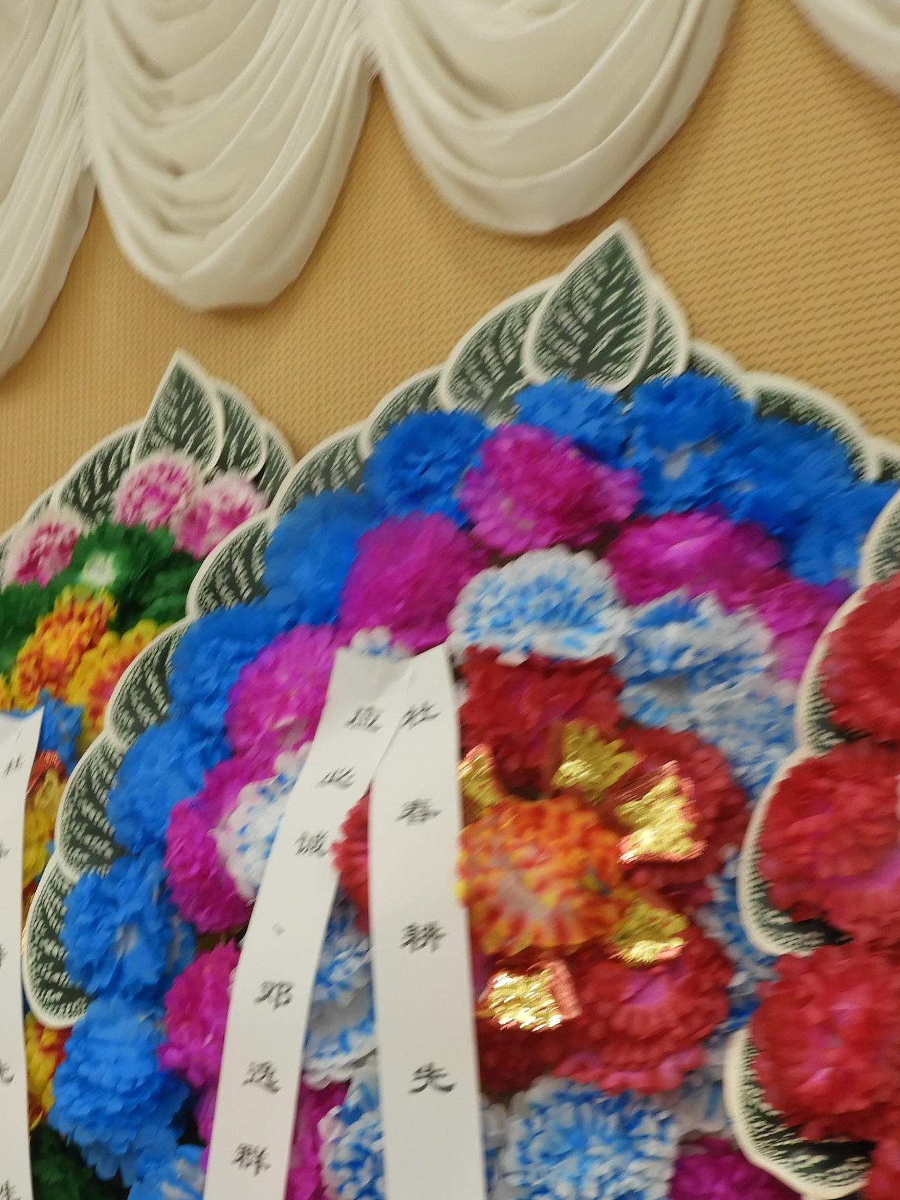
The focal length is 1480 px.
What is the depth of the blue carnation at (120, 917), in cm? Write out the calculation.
Edges: (150, 850), (150, 1002)
True size ≈ 18.0 cm
Size in pixels = 1002 - 850 = 152 px
Depth = focal length * true size / size in pixels = 1480 * 18.0 / 152 = 175.3 cm
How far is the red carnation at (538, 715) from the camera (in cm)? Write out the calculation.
Edges: (459, 719), (621, 719)
True size ≈ 15.4 cm
Size in pixels = 621 - 459 = 162 px
Depth = focal length * true size / size in pixels = 1480 * 15.4 / 162 = 140.7 cm
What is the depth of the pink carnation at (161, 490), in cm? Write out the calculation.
Edges: (117, 489), (196, 489)
True size ≈ 10.6 cm
Size in pixels = 196 - 117 = 79 px
Depth = focal length * true size / size in pixels = 1480 * 10.6 / 79 = 198.6 cm
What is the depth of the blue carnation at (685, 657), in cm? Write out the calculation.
Edges: (616, 663), (770, 663)
True size ≈ 14.3 cm
Size in pixels = 770 - 616 = 154 px
Depth = focal length * true size / size in pixels = 1480 * 14.3 / 154 = 137.4 cm
